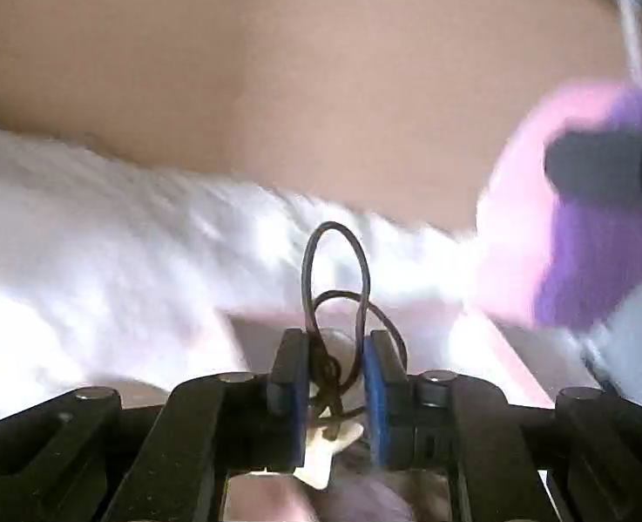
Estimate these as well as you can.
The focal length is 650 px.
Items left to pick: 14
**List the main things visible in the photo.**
black gripper, dark looped band, shiny white material, pink and purple item, brown surface

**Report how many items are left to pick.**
14 items

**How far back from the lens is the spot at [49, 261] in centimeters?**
About 32.0 centimeters.

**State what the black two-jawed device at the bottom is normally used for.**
gripping and picking up objects

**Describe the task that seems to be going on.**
picking up a dark looped band

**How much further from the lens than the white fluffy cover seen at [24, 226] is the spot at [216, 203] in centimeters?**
About 7.8 centimeters.

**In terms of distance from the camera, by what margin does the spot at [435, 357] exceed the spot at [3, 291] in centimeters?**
About 12.5 centimeters.

